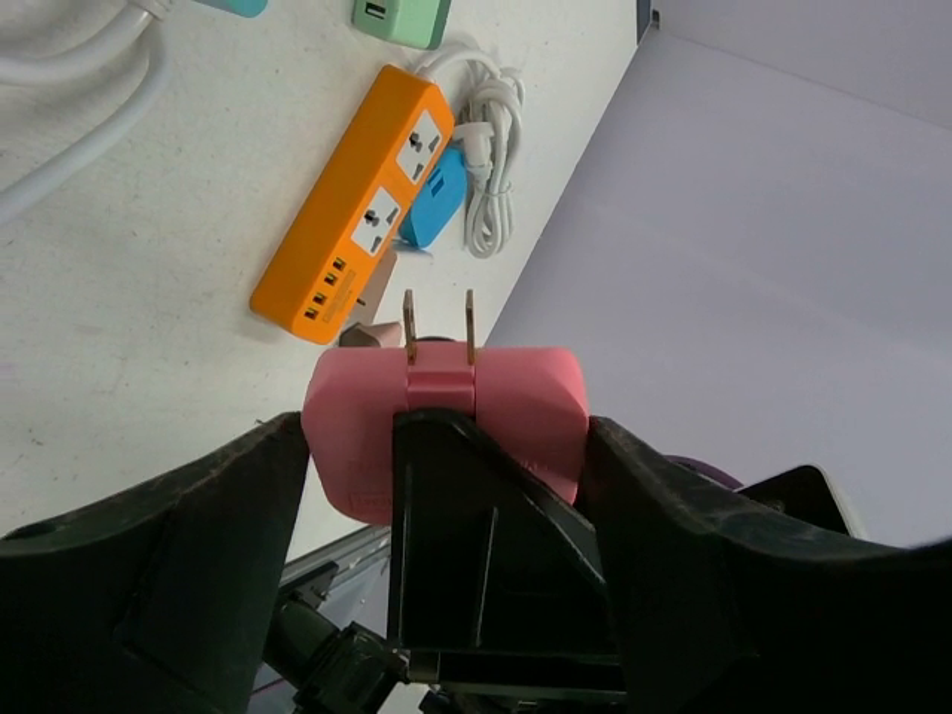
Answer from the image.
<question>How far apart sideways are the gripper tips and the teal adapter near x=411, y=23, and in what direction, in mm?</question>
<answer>Best guess: 22 millimeters to the left.</answer>
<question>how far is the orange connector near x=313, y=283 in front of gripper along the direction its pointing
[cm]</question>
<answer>About 14.8 centimeters, forward only.</answer>
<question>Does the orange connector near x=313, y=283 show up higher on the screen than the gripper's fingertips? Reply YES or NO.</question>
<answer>YES.</answer>
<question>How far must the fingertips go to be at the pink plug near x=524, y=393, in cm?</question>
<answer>The gap is 3.0 centimeters.</answer>
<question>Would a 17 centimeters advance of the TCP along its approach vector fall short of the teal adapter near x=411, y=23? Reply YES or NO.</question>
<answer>YES</answer>
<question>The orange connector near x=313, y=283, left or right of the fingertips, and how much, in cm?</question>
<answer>From here, 7.7 centimeters to the left.</answer>
